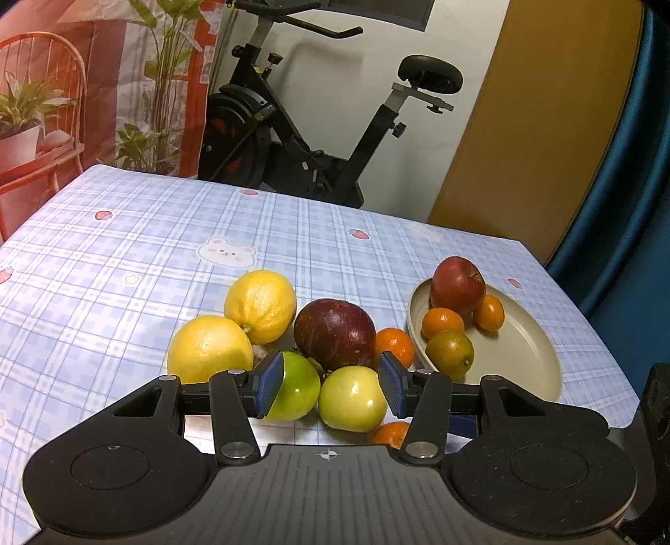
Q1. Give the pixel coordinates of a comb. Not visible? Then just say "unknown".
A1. unknown

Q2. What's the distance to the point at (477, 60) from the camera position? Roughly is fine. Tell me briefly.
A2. It's about 36 in away.

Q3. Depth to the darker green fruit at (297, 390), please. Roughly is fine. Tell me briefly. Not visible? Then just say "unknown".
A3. Depth: 7 in.

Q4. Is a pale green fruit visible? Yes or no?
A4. Yes.

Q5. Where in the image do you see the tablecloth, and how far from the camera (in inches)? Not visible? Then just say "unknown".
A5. (126, 260), 11 in

